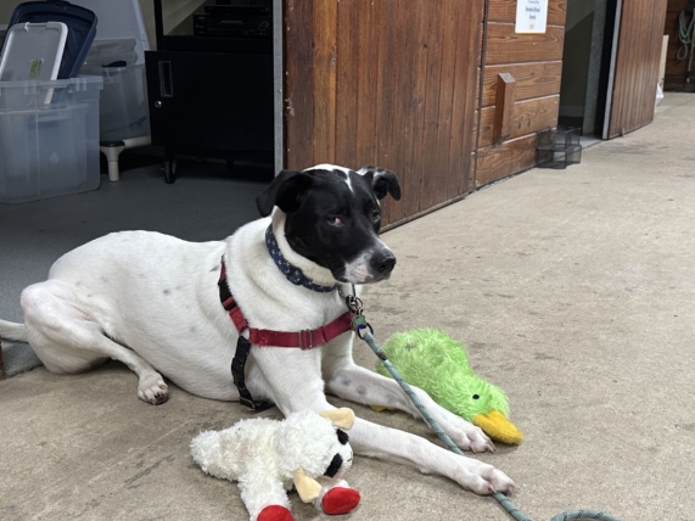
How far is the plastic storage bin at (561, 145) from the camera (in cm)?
590.2
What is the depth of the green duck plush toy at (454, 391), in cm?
201.6
